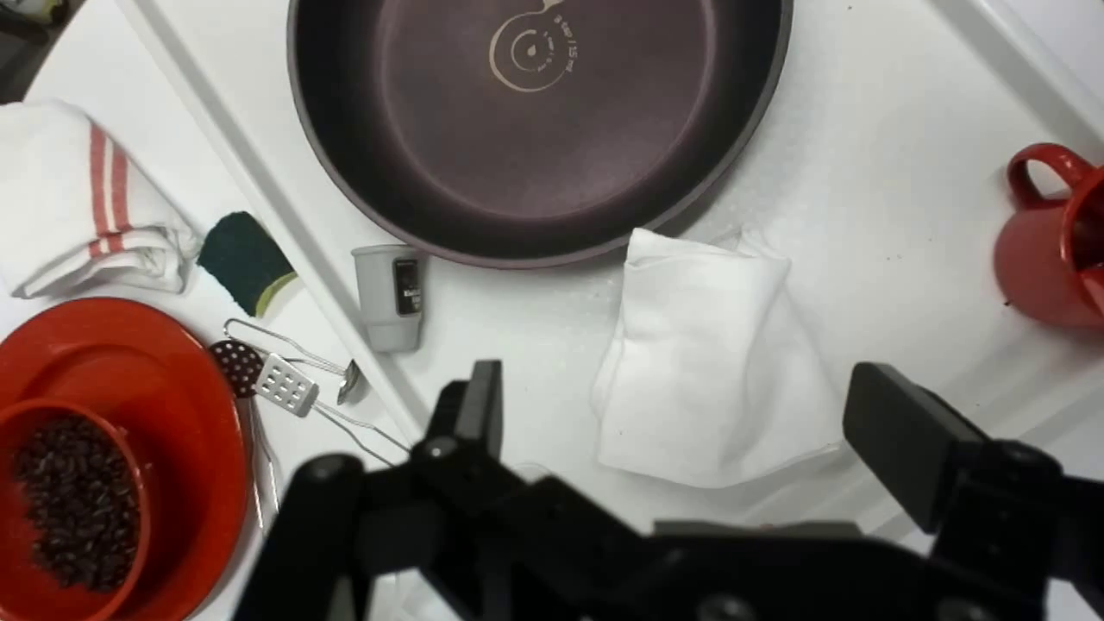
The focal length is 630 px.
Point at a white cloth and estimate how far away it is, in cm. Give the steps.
Location: (702, 370)
Edge pixels: (713, 487), (726, 247)
Apparent size = sqrt((726 - 713)**2 + (487 - 247)**2) = 240 px
Real size ~ 14.2 cm
Depth = focal length * real size / apparent size = 630 * 14.2 / 240 = 37.3 cm
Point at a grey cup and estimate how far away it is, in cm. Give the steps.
Location: (388, 297)
Edge pixels: (386, 245), (401, 352)
Apparent size = sqrt((401 - 386)**2 + (352 - 245)**2) = 108 px
Real size ~ 7.4 cm
Depth = focal length * real size / apparent size = 630 * 7.4 / 108 = 43.2 cm
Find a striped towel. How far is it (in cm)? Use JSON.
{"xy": [78, 208], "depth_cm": 47.9}
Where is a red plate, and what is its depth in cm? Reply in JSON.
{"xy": [172, 388], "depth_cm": 49.2}
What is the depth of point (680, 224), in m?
0.424
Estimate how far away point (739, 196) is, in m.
0.418
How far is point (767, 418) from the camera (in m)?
0.369
